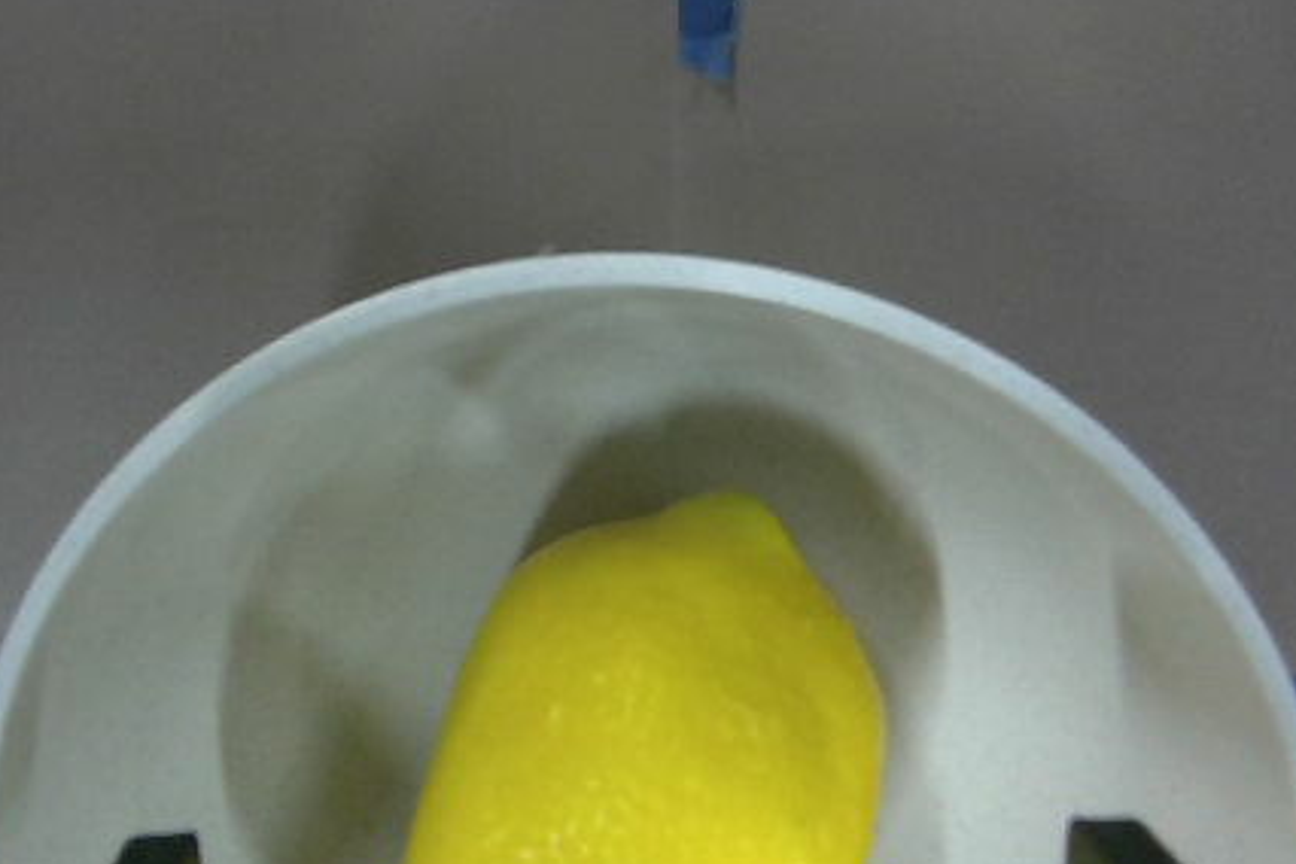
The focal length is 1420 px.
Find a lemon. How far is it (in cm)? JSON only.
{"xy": [640, 847], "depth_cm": 16.6}
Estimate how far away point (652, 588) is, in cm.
17.7
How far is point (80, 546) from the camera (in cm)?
15.4
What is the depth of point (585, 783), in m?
0.169
